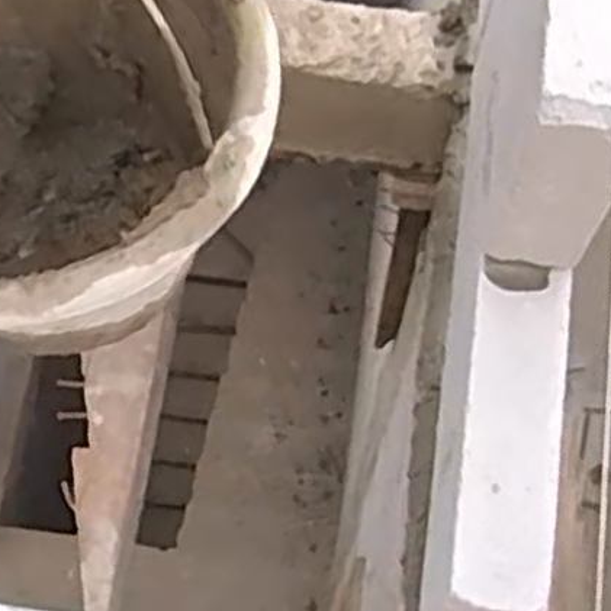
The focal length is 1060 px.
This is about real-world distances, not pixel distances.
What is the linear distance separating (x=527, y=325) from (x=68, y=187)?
1.253 ft

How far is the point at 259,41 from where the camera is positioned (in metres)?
0.532

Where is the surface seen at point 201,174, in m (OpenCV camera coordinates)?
(-0.048, -0.058, 0.493)

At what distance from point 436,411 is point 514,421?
0.230 meters

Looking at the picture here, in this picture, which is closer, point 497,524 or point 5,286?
point 5,286

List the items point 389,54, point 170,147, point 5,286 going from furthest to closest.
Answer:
point 389,54 → point 170,147 → point 5,286

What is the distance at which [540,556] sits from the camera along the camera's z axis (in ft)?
2.538

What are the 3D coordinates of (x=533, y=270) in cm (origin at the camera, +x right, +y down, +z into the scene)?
(18.0, -2.6, 84.9)

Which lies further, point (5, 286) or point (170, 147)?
point (170, 147)

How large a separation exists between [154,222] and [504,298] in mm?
435

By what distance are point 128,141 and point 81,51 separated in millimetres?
57

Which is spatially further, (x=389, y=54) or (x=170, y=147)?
(x=389, y=54)

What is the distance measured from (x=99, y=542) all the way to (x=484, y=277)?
0.415 meters

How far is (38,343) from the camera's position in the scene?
59.4 centimetres

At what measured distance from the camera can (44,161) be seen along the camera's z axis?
673 mm

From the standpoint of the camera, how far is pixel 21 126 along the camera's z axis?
0.664 metres

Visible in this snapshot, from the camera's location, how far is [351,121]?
1.278m

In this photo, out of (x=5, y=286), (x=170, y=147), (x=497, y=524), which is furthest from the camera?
(x=497, y=524)

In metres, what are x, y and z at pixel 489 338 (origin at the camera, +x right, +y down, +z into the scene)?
(0.145, 0.027, 0.837)

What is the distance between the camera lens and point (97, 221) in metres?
0.640

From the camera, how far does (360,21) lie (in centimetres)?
125.4

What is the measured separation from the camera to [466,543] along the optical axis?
0.774 metres
